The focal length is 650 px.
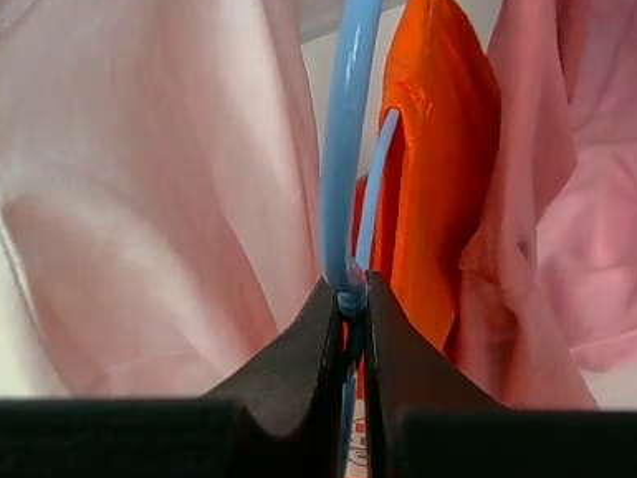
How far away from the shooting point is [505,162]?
0.815 feet

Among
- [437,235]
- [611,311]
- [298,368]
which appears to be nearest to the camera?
[298,368]

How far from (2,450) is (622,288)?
0.509 m

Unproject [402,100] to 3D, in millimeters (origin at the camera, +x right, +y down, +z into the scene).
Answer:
(28, -47, 214)

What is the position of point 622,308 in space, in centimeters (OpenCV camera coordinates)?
(22.7, 5.2, 46.9)

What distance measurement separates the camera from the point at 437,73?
0.236 metres

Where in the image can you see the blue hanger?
[358, 55]

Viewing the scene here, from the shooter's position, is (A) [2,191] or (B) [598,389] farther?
(B) [598,389]

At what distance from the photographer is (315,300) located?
12.8 centimetres

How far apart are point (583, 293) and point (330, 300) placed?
0.419 metres

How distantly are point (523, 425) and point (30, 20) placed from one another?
0.743ft

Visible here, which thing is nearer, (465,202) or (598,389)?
(465,202)

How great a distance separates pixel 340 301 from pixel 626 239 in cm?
44.2

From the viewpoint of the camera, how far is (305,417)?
0.238 ft

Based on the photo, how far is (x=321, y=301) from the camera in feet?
0.413

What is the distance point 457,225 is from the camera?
0.863 ft

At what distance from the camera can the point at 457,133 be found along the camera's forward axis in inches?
9.98

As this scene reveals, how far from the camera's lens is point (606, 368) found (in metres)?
0.451
